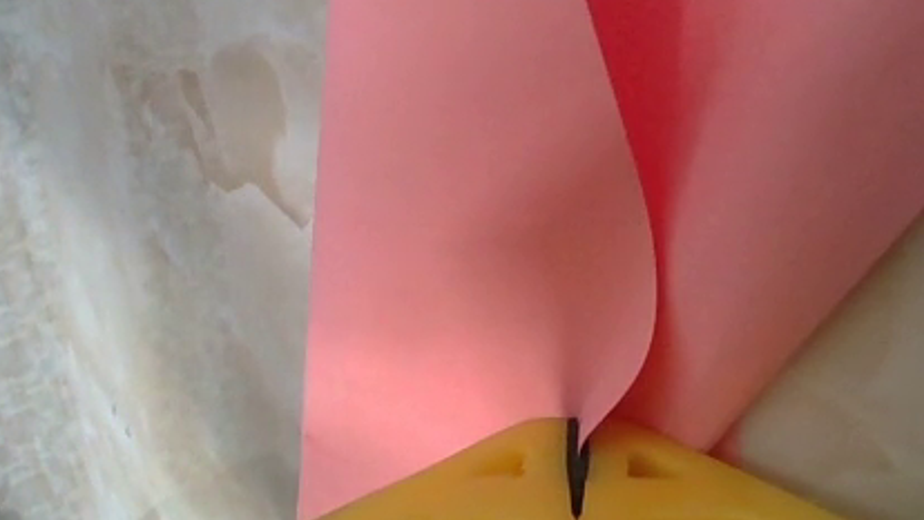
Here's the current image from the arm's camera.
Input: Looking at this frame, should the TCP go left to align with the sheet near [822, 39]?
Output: nope
